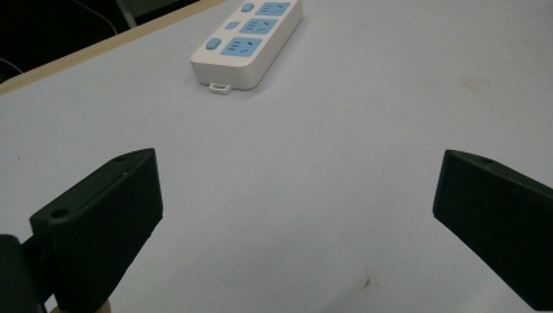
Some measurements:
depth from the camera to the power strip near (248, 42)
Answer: ~28.5cm
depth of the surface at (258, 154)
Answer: ~22.5cm
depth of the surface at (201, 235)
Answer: ~18.7cm
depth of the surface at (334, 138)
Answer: ~22.6cm
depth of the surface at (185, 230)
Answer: ~19.1cm
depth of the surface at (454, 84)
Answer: ~24.8cm
